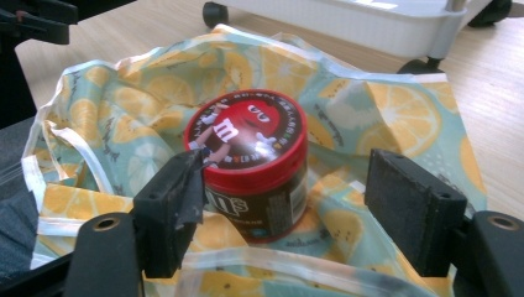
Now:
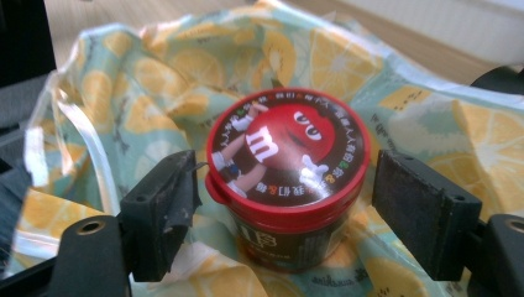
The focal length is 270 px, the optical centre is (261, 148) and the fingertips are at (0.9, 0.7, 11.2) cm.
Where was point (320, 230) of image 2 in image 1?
[278, 189]
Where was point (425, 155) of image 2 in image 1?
[359, 130]
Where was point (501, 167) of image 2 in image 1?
[398, 122]
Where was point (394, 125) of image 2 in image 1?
[330, 109]
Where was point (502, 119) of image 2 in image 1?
[397, 90]
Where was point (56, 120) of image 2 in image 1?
[48, 146]
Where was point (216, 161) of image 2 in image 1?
[192, 147]
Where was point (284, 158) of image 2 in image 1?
[243, 137]
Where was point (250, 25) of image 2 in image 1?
[210, 49]
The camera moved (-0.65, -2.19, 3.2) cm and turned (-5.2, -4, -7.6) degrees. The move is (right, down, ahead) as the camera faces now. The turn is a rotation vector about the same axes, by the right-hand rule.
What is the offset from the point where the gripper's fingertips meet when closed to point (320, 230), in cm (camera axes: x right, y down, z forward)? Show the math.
In image 1: (278, 189)
Lens distortion: small
With the camera's turn undone = (278, 189) rotated by (5.2, 4, 7.6) degrees = (293, 168)
Shift in y = 168 - 230 = -62 px
Pixels from centre = 168 - 148 = 20 px
Depth = (focal length * move down - pixels from centre * move ahead) / shift = (270 * (-2.19) - 20 * 3.2) / (-62) = (-591.3 - 64) / (-62) = -655.3 / (-62) = 10.6 cm
Right of the camera = (x - centre x) * depth / focal length = (320 - 261) * 10.6 / 270 = 2.3 cm
Down from the camera = (y - centre y) * depth / focal length = (230 - 148) * 10.6 / 270 = 3.2 cm
From the fingertips = (right, down, depth) - fingertips = (2.3, 3.2, 10.6) - (0.9, 0.7, 11.2) = (1.4, 2.5, -0.6) cm
Between the fingers? no
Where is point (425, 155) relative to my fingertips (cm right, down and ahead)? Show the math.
In image 1: (359, 130)
Lens distortion: small
With the camera's turn undone = (359, 130) rotated by (5.2, 4, 7.6) degrees = (385, 119)
Shift in x = 385 - 425 = -40 px
Pixels from centre = 385 - 261 = 124 px
Depth = (focal length * move right - pixels from centre * move ahead) / shift = (270 * (-0.65) - 124 * 3.2) / (-40) = (-175.5 - 396.8) / (-40) = -572.3 / (-40) = 14.3 cm
Right of the camera = (x - centre x) * depth / focal length = (425 - 261) * 14.3 / 270 = 8.7 cm
Down from the camera = (y - centre y) * depth / focal length = (155 - 148) * 14.3 / 270 = 0.4 cm
From the fingertips = (right, down, depth) - fingertips = (8.7, 0.4, 14.3) - (0.9, 0.7, 11.2) = (7.8, -0.3, 3.1) cm
Between the fingers? no
